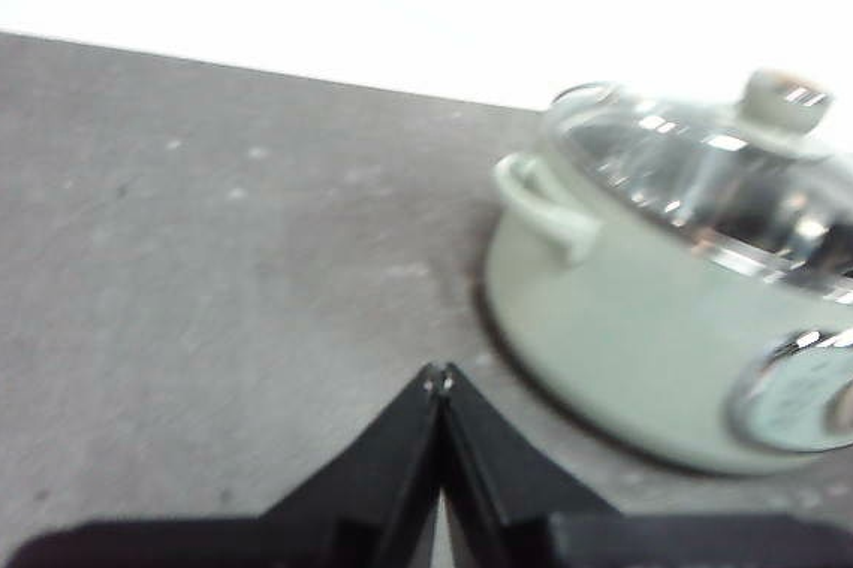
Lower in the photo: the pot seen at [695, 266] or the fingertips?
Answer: The fingertips.
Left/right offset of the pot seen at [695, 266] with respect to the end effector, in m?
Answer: Right: 0.117 meters.
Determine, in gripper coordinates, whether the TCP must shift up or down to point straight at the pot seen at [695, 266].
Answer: Down.
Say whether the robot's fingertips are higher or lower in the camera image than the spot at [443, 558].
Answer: Higher.
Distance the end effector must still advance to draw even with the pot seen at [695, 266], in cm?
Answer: 17.3 centimeters.
